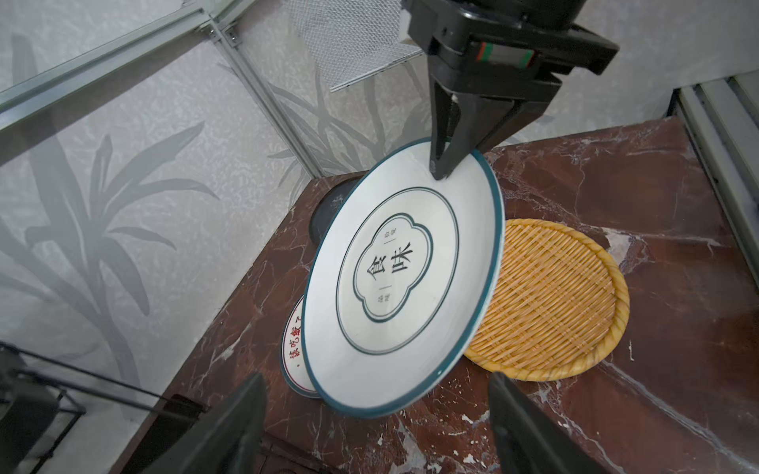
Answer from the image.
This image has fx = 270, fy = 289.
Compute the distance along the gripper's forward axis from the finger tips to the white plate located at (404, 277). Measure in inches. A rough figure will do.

4 inches

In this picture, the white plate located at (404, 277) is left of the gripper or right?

Right

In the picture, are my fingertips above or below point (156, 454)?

Above

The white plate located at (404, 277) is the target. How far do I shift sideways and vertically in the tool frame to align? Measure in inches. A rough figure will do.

1 inch right / 1 inch down

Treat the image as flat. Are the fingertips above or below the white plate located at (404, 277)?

Below

